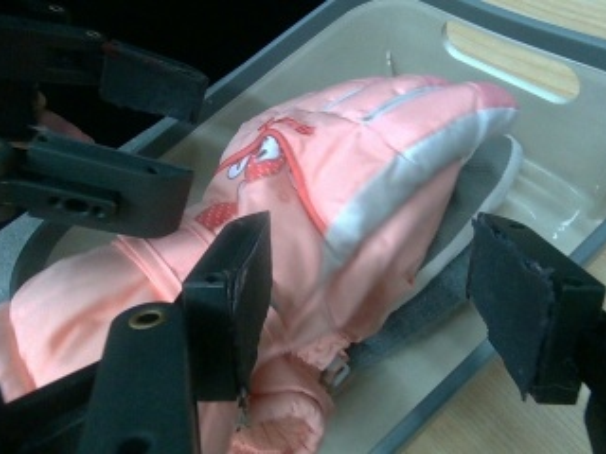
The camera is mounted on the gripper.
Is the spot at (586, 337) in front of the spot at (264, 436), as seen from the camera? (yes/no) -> yes
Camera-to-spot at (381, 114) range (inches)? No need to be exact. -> 6 inches
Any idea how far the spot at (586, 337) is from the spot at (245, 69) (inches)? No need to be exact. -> 8 inches
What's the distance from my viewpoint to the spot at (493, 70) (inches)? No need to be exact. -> 8 inches
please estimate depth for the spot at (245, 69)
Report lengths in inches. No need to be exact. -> 9 inches
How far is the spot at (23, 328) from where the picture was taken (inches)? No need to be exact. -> 4 inches
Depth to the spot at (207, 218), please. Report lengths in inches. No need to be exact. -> 5 inches
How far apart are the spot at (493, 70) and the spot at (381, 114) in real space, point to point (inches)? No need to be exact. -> 4 inches
